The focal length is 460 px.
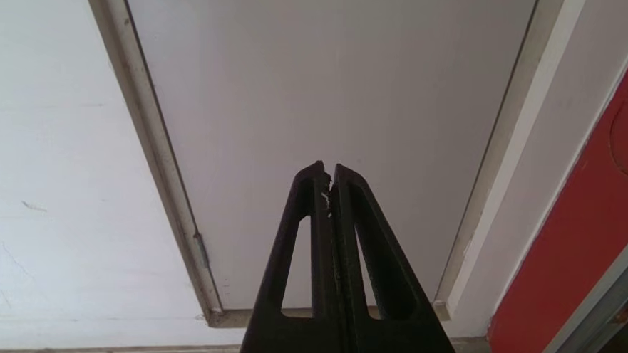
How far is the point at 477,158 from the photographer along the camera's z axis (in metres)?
0.78

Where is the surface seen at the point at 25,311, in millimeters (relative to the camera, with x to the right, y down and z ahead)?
(-656, 306, 997)

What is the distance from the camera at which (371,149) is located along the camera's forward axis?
0.75 m

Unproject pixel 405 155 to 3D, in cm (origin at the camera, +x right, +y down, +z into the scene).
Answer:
(14.7, -3.5, 76.2)

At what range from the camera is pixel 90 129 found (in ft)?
2.15

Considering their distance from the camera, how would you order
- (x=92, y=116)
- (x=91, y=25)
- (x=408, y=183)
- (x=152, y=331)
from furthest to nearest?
1. (x=152, y=331)
2. (x=408, y=183)
3. (x=92, y=116)
4. (x=91, y=25)

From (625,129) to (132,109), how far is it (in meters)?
0.66

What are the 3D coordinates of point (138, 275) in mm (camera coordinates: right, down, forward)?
(-356, 200, 911)

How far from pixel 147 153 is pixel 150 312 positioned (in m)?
0.48

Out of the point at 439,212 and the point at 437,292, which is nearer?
the point at 439,212

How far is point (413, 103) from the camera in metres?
0.69

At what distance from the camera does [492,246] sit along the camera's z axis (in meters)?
0.89

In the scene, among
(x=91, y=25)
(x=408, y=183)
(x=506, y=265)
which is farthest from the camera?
(x=506, y=265)

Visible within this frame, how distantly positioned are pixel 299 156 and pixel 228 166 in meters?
0.12

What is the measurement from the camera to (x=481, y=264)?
0.93 m

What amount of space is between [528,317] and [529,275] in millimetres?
82

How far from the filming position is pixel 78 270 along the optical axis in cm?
89.1

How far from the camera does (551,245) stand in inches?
31.65

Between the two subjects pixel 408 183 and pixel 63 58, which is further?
pixel 408 183

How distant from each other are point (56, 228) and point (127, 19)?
429 mm

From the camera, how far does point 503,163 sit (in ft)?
2.54

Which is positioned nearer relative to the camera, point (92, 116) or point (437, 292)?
point (92, 116)

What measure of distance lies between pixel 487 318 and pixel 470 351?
0.483ft
